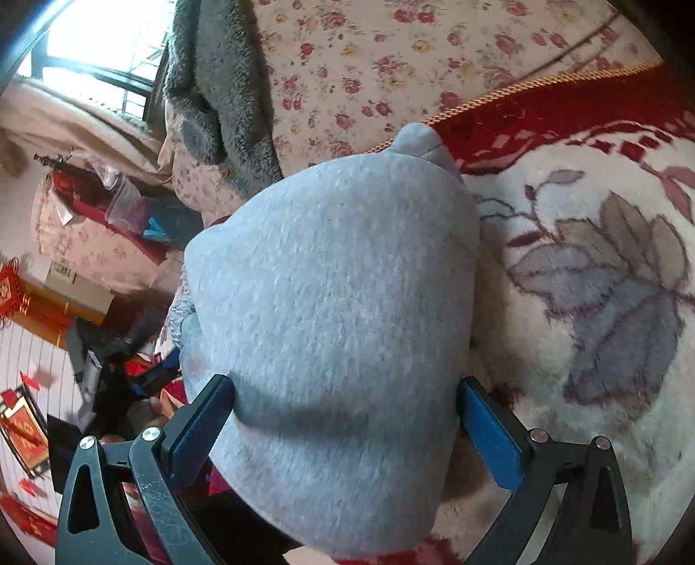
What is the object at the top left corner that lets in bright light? A window
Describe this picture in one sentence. A gripper with two dark fingers is around a bunched-up light blue piece of fabric on a bed with floral covers, in a room with red decorations on the wall.
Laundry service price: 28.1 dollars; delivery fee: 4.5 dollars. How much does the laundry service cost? The laundry service costs 28.1 dollars.
Find the depth of the point at (329,283). Use cm. Tell me briefly. 11 cm or so.
